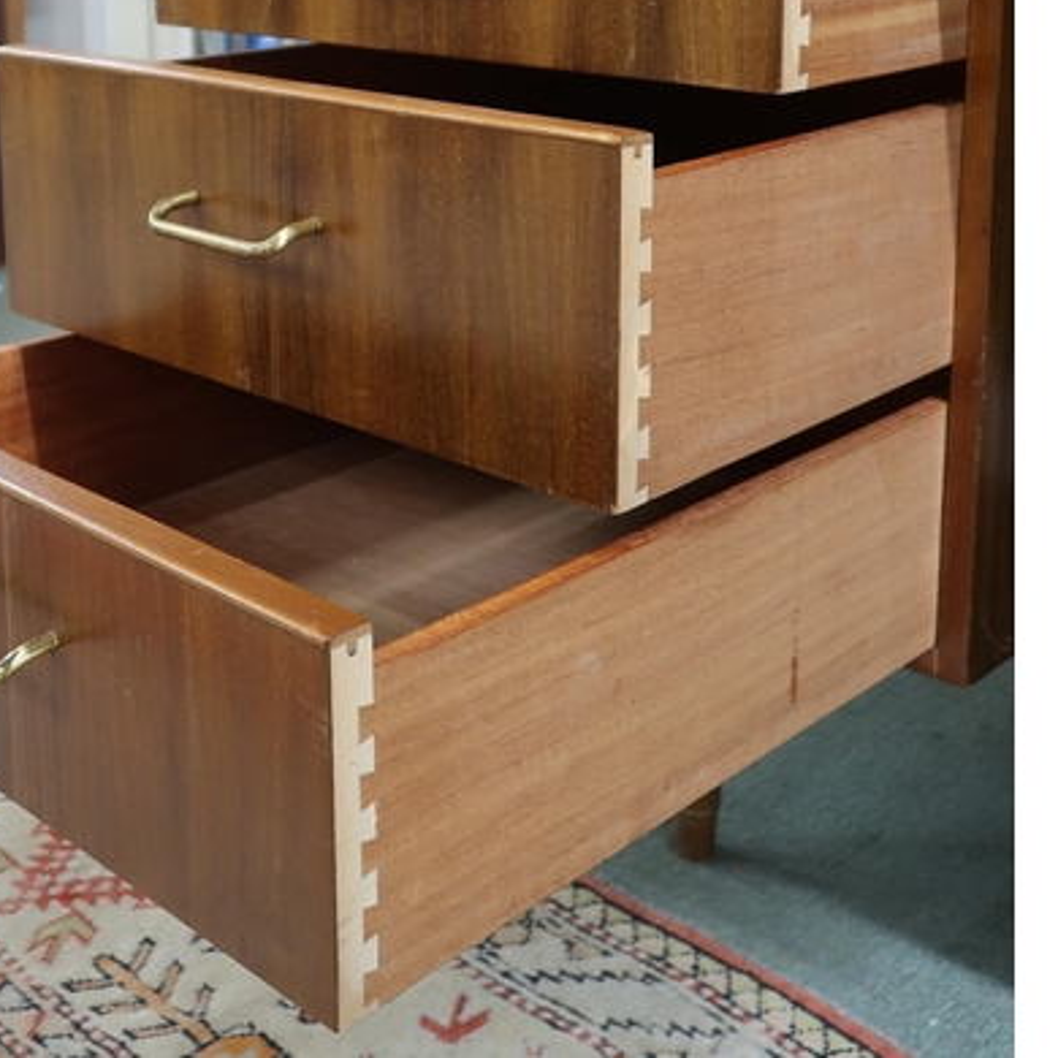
Prompt: What's the dovetail joint @ (354, 820)'s width in m? Format: JSON
Response: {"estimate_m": 0.02}

Prompt: How long do you think the middle open drawer @ (489, 250) is in m? Format: JSON
Response: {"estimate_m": 0.49}

Prompt: Can you estimate how long the dovetail joint @ (354, 820) is in m? Format: JSON
Response: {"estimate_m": 0.17}

Prompt: what is distance of the dovetail joint @ (354, 820) to the camera
Answer in m. Format: JSON
Response: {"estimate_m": 1.20}

